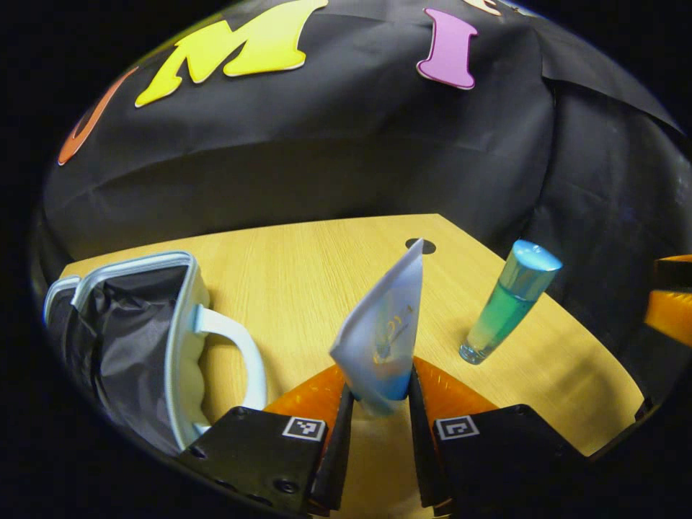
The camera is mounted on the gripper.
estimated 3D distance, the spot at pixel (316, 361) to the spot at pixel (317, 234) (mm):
255
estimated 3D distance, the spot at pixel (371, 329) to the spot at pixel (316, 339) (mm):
162
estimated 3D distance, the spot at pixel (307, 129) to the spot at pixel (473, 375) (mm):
449
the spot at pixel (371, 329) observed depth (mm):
82
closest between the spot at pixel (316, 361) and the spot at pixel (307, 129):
spot at pixel (316, 361)
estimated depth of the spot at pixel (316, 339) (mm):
225
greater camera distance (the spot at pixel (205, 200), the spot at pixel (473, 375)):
spot at pixel (205, 200)
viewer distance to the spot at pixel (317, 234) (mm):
400
